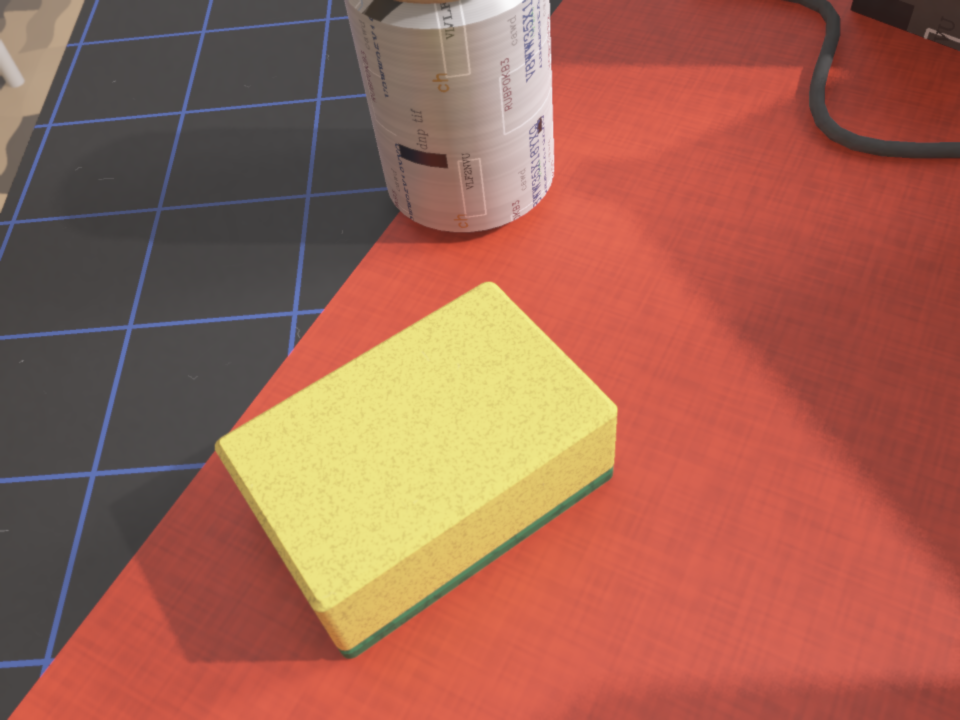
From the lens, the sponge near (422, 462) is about 235 millimeters away.
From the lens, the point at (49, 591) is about 264 millimeters away.
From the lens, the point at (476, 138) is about 293 millimeters away.
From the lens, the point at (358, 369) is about 255 millimeters away.
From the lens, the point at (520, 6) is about 265 millimeters away.
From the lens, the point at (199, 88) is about 402 millimeters away.
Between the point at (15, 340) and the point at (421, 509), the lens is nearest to the point at (421, 509).
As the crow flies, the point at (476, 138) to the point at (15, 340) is 178 millimeters.
